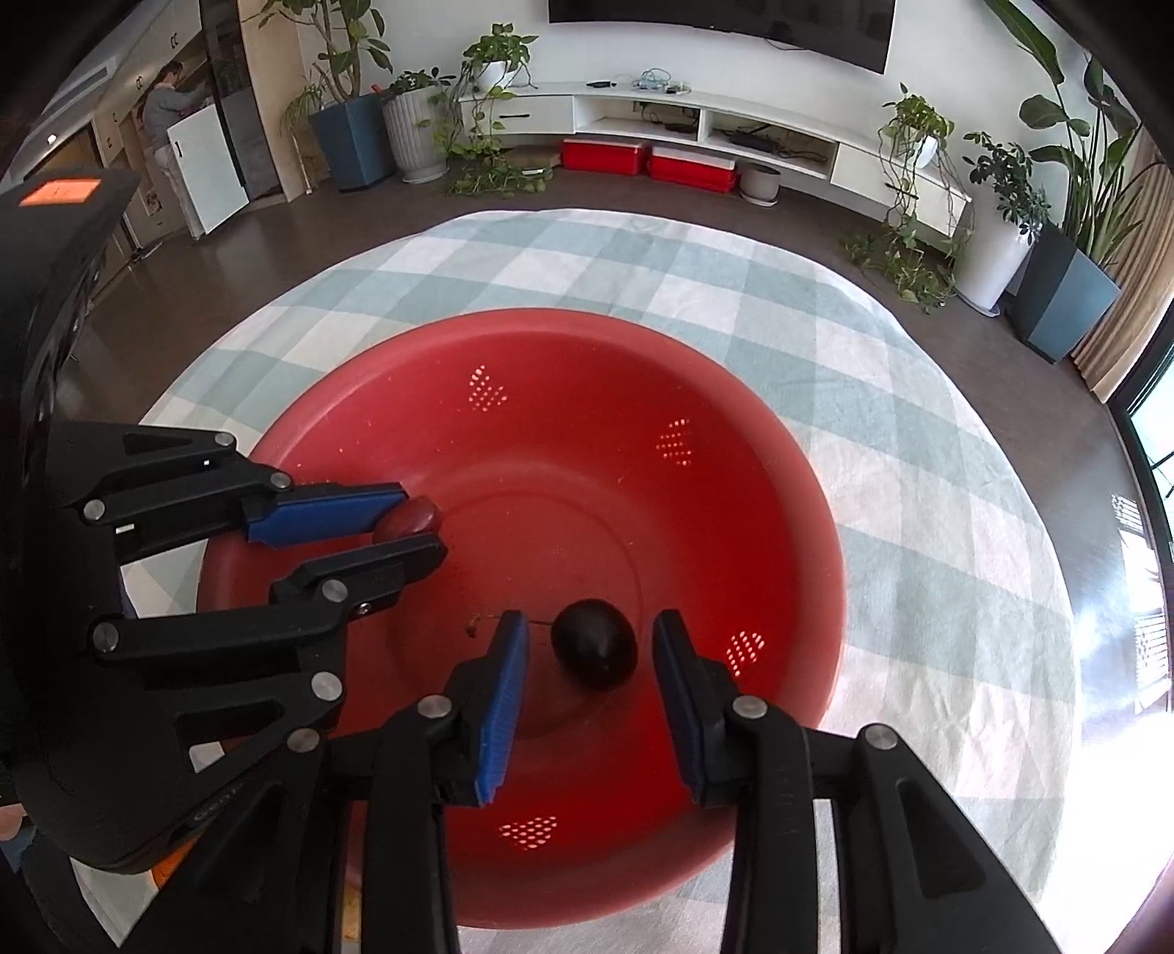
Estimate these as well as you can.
Relative to the dark cherry, is the red fruit @ (x=412, y=515) on the left or the right in the image? left
Hey, quick question: would the dark cherry be too wide for the gripper if the fingers open to 4 centimeters? No
If the robot picked up the red fruit @ (x=412, y=515), which way would it have to carry it in the image to reach the bowl @ (x=588, y=319), down or up? up
Assuming the bowl @ (x=588, y=319) stays put, should the dark cherry be carried down or up in the picture to reach it? up
